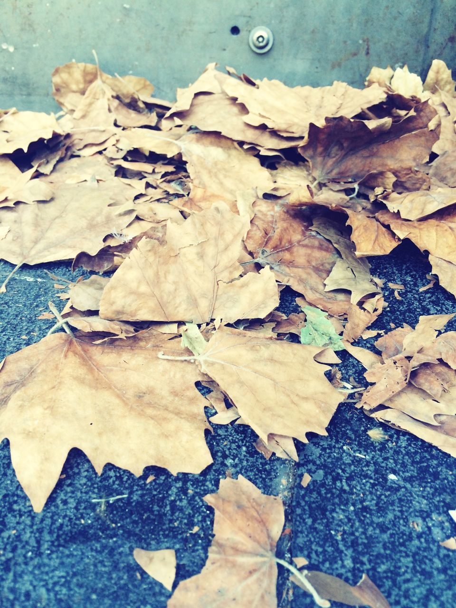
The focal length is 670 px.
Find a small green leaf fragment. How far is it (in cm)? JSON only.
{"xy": [319, 330], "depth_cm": 59.3}
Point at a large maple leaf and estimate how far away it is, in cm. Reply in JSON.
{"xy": [270, 382], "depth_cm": 51.7}
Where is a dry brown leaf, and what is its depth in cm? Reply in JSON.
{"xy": [191, 275], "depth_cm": 58.6}
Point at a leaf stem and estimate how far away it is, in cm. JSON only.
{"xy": [175, 358], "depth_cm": 54.2}
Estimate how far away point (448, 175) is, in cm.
75.4
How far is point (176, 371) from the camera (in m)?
0.54
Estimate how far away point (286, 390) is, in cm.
51.4
